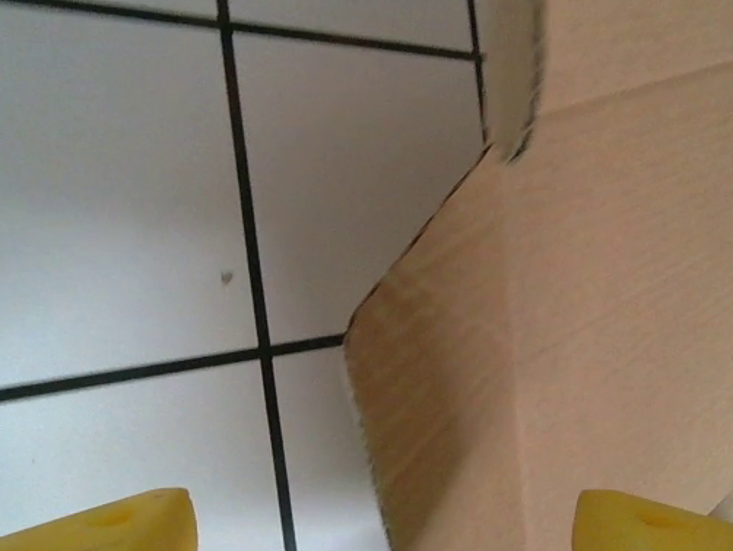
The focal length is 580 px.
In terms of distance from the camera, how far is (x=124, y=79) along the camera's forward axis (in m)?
0.16

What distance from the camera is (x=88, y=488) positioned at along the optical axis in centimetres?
15.0

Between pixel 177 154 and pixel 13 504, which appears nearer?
pixel 13 504

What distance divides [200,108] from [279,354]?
77mm

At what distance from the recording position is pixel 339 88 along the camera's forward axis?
197mm

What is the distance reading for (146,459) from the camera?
157 millimetres

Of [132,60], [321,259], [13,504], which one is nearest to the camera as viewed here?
[13,504]

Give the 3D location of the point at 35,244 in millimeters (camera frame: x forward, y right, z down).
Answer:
(149, -85, -8)

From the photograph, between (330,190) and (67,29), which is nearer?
(67,29)

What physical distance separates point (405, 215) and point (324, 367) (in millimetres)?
61

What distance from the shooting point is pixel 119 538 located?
72mm

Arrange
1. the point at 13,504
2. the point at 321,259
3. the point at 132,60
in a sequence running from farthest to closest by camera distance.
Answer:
the point at 321,259, the point at 132,60, the point at 13,504

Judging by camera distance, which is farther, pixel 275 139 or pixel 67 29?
pixel 275 139

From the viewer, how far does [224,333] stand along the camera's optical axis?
17.1 cm

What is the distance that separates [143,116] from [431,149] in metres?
0.10

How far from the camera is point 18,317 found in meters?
0.15

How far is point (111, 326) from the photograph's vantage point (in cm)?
15.6

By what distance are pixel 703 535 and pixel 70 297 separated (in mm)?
148

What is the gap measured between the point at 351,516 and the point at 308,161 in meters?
0.12

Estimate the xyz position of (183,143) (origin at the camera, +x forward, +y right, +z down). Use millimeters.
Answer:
(170, -53, -38)

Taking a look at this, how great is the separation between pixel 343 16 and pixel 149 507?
17.1cm

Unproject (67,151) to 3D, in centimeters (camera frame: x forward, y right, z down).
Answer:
(15.5, -7.9, -3.3)

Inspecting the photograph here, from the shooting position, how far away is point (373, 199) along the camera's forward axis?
0.656ft
